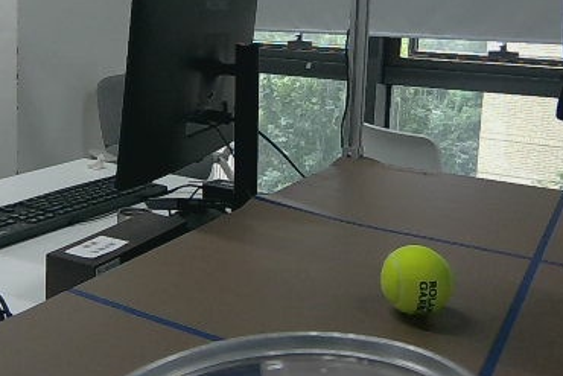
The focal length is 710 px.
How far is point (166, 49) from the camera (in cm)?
104.3
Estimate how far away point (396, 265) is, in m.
0.70
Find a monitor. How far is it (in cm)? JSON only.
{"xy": [192, 55], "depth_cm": 113.1}
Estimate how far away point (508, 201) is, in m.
1.13
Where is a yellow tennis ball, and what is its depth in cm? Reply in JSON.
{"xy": [416, 273], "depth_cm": 68.0}
